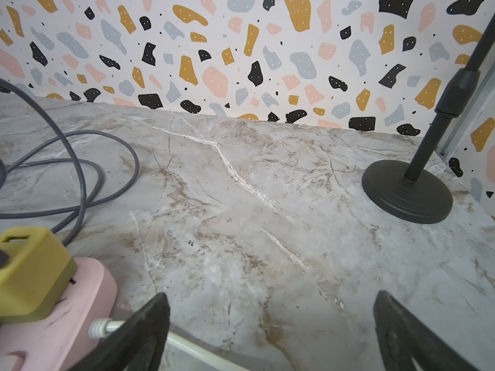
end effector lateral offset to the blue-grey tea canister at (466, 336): can't see any blue-grey tea canister
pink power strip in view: Y
